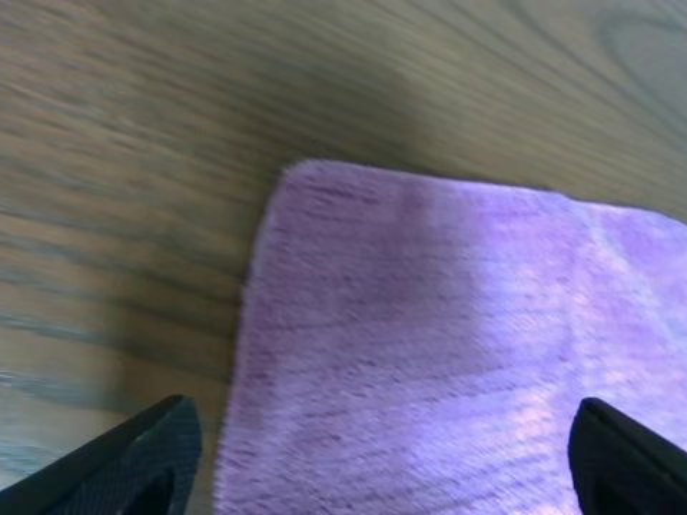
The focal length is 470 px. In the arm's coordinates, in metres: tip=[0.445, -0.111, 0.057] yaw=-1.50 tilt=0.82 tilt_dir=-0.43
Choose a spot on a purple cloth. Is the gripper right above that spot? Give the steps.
Purple cloth: at (461, 305)
Where the gripper would land: (285, 403)
Error right in the image ≈ 0.071 m
Error up in the image ≈ 0.037 m
Image right, in the arm's axes = (cos(yaw), sin(yaw)) = (cos(-1.50), sin(-1.50)) = (0.071, -0.997)
Image up, in the arm's axes = (-sin(yaw), cos(yaw)) = (0.997, 0.071)
Move = error right × image right + error up × image up = 0.071 × (0.071, -0.997) + 0.037 × (0.997, 0.071) = (0.042, -0.068) m
Goal = tip + move = (0.445, -0.111) + (0.042, -0.068) = (0.487, -0.179) m
Length of the move = √(0.042² + (-0.068)²) = 0.080 m
Lined up (within 0.02 m)? 0.080 ≥ 0.02, so no
